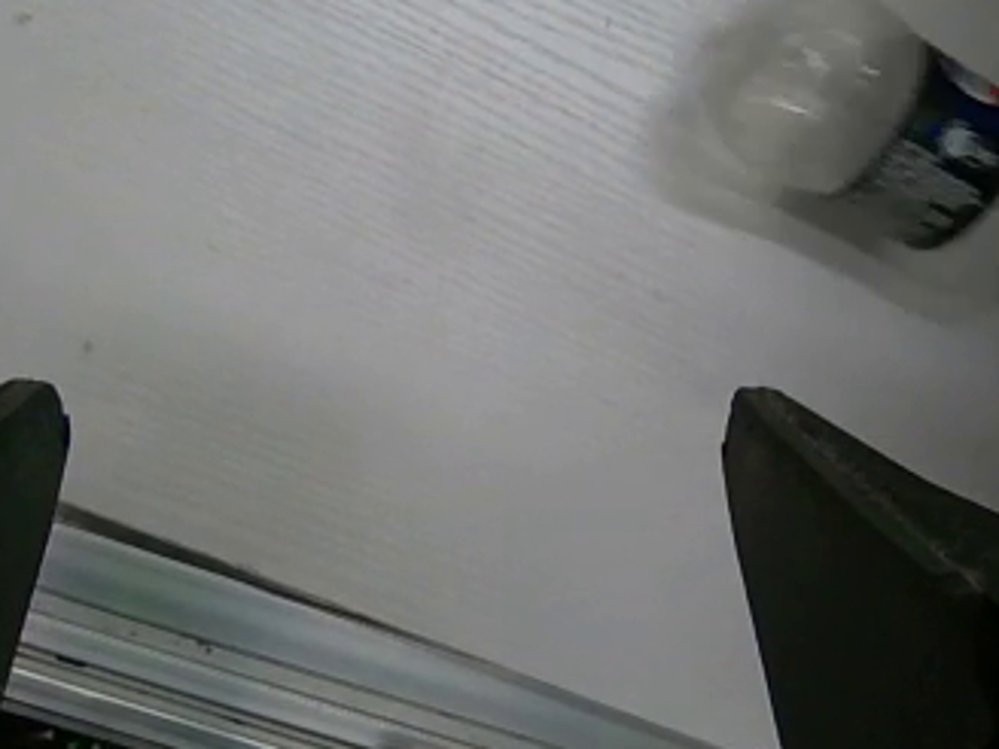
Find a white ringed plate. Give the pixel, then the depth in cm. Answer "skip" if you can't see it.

skip

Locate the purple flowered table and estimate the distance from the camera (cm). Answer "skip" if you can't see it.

skip

